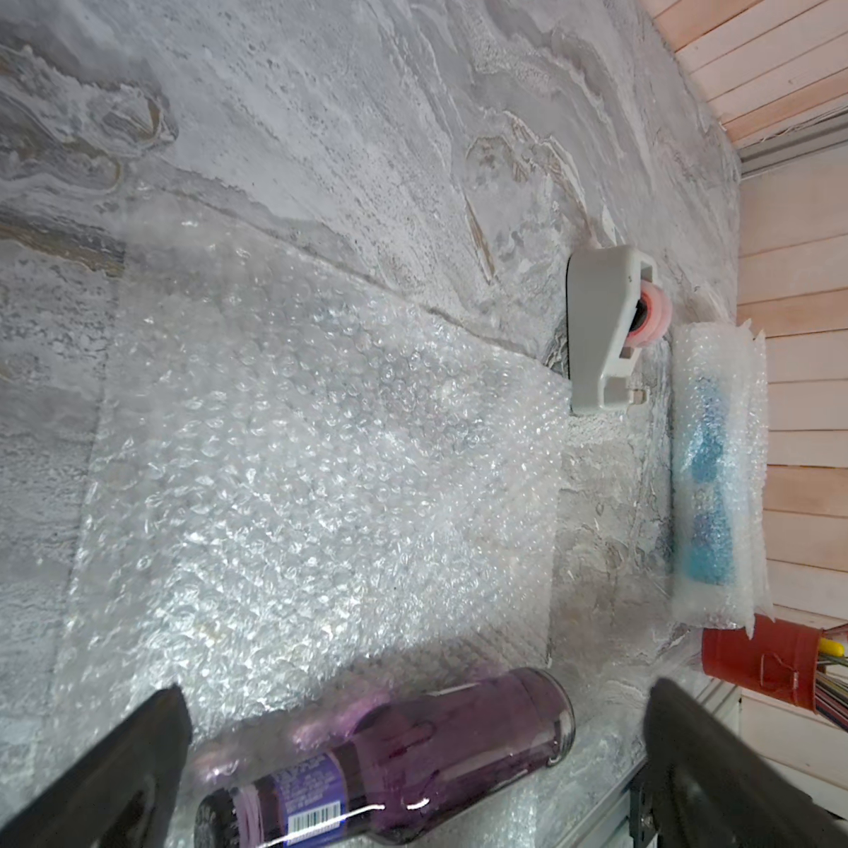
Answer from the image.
To be level with the purple bottle, the gripper must still advance 80mm.
The end effector points straight at the purple bottle after shifting 10mm right and 148mm down.
